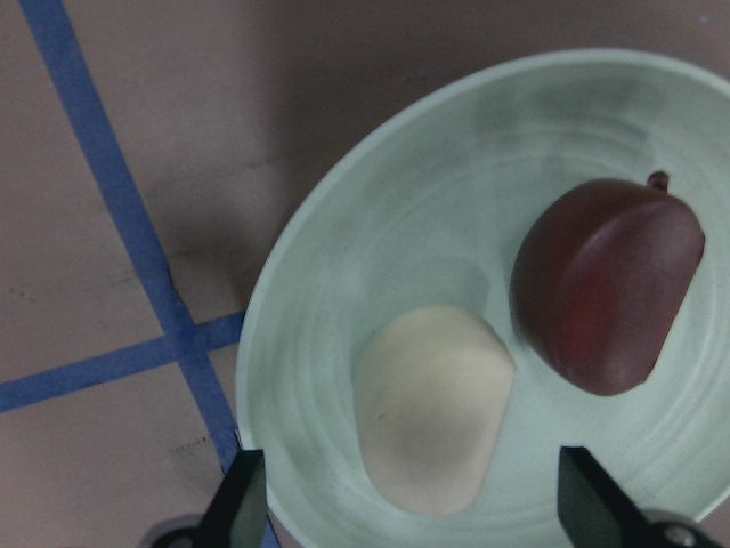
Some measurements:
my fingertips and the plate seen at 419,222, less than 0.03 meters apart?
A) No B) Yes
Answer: A) No
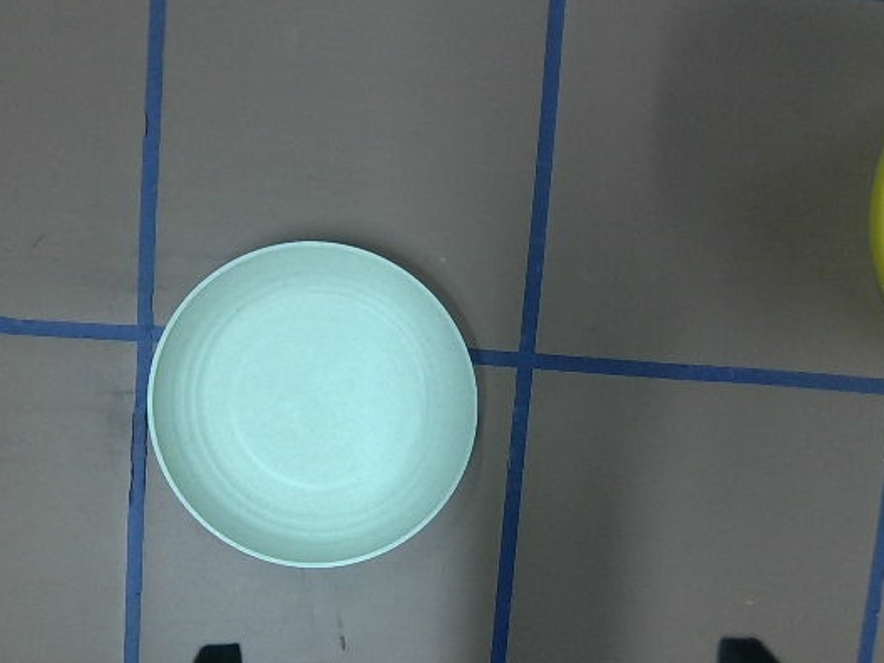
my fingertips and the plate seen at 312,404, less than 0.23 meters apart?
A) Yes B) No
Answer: B) No
